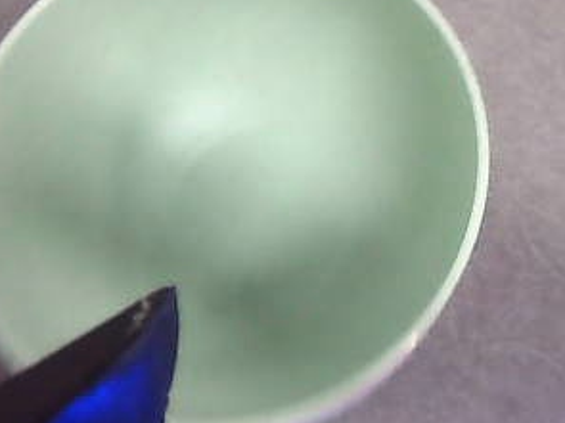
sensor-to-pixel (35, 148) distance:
28.7 centimeters.
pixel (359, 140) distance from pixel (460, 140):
6.8 centimeters.
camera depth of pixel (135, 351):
9.3 centimeters.
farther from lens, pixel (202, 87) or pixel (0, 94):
Pixel (202, 87).
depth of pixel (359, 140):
32.1 centimeters.
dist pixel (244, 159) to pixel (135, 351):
26.1 centimeters.
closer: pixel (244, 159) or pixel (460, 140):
Pixel (460, 140).
